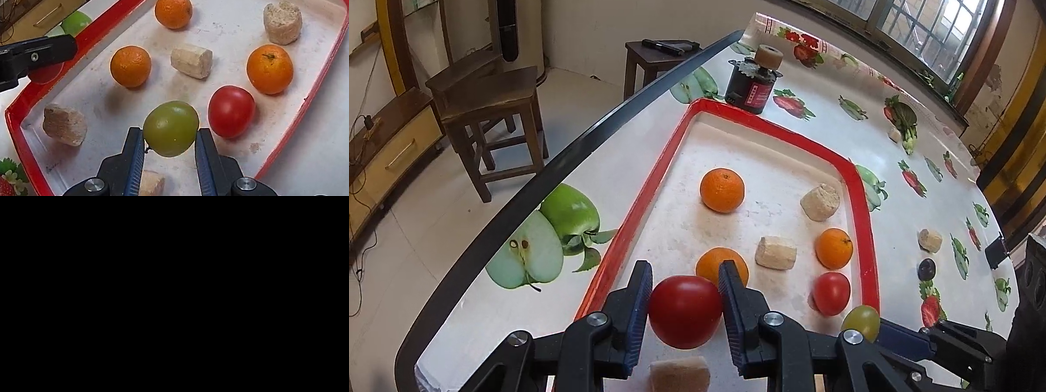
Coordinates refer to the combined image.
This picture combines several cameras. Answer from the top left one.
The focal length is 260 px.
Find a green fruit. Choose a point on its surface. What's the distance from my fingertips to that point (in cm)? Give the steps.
Where the fingertips would meet: pixel (169, 140), depth ≈ 12.9 cm
Green fruit: pixel (170, 127), depth ≈ 11.5 cm
Forward = object depth − fingertip depth = 11.5 − 12.9 = -1.4 cm
Right of the fingertips ≈ 0.0 cm
Down from the fingertips ≈ -1.0 cm
Straight-line distance = √(forward² + right² + down²) = √((-1.4)² + 0.0² + (-1.0)²) = 1.7 cm
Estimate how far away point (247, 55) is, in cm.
20.9
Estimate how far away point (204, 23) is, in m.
0.248
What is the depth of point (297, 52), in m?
0.196
